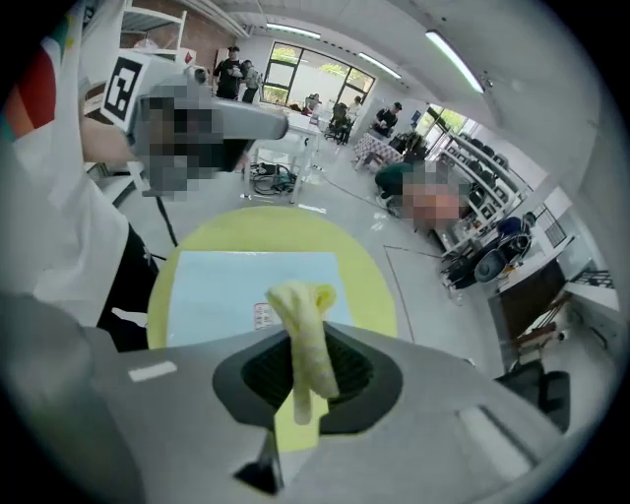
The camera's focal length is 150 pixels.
**depth check: the spot at column 244, row 279 vs the spot at column 418, row 328, which is farther**
spot at column 418, row 328

**Distance of the spot at column 232, row 204 from the lens? (Unit: feet) Just the number.**
4.4

**what's the real distance the spot at column 244, row 279 to the spot at column 200, row 275
(Unit: feet) Just the number.**
0.3

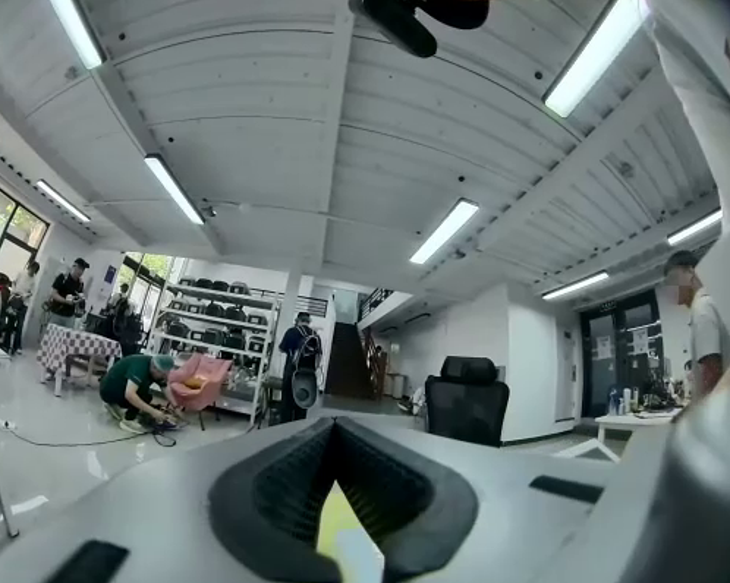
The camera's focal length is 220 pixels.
**depth check: the spot at column 499, row 287 vs the spot at column 484, row 258, which is farther**
spot at column 499, row 287

**Distance of the spot at column 333, row 156 from the lens? (Unit: feet) Just the number.**
5.6

**what's the real distance the spot at column 484, row 258 to the spot at column 210, row 236
(Unit: feet) Just the number.**
14.1

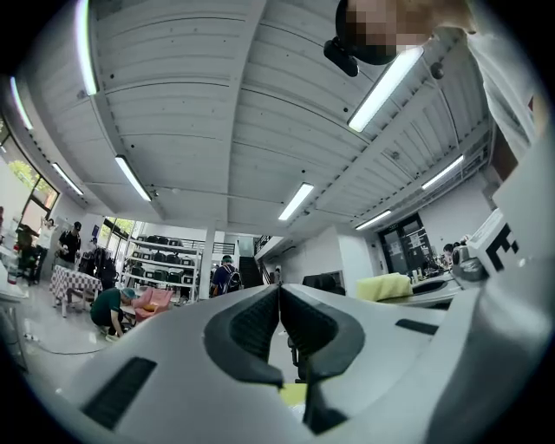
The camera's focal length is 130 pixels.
**depth check: the spot at column 258, row 184 vs the spot at column 333, row 284, which is farther**
spot at column 258, row 184

**Distance of the spot at column 358, row 147 from the lens? (Unit: feet) Just the number.**
5.6

**what's the real distance the spot at column 258, row 184 to the spot at column 198, row 223
(Unit: feet) Just the number.**
7.4

